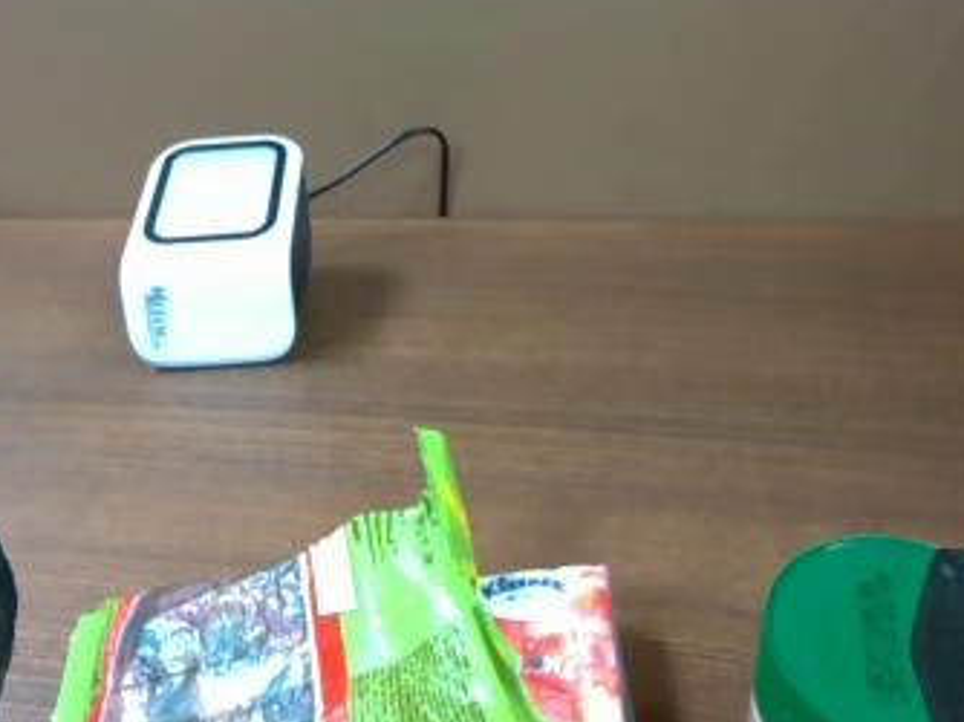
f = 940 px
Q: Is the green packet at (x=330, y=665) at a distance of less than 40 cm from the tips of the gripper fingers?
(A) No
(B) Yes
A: (B) Yes
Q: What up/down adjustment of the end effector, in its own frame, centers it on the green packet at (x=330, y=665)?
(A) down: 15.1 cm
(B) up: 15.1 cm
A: (A) down: 15.1 cm
